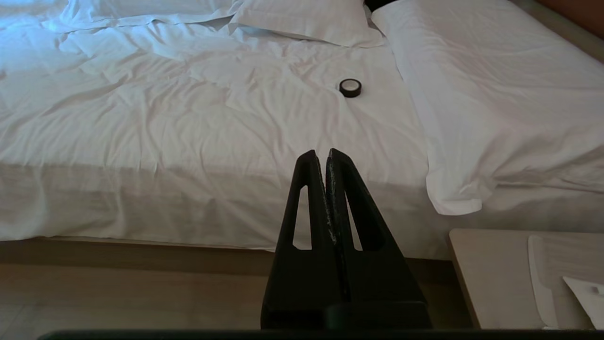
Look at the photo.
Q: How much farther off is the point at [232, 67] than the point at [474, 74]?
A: My estimate is 19.4 cm.
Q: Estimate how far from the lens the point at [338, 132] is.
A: The camera is 65.3 cm from the point at [338, 132].
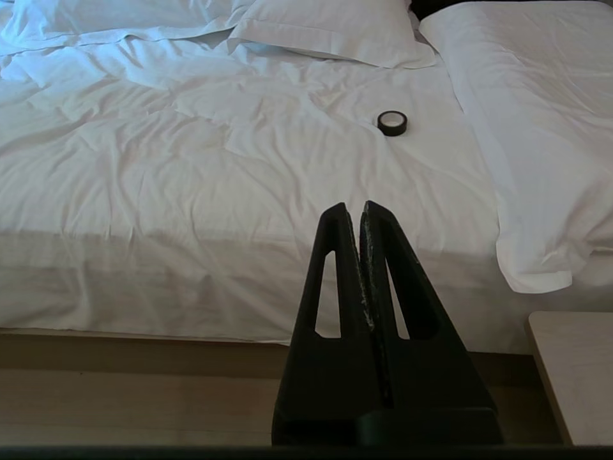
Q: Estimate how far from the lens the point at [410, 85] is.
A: The camera is 90.3 cm from the point at [410, 85].
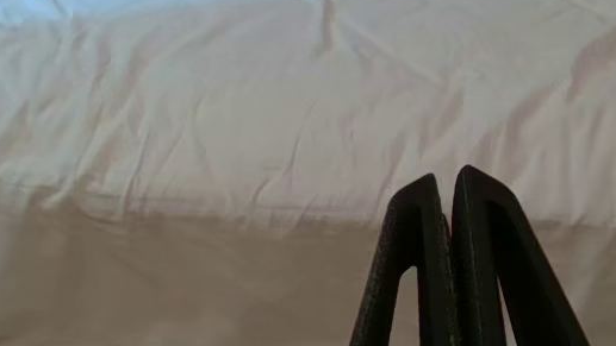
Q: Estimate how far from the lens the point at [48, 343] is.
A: The camera is 79.0 cm from the point at [48, 343].
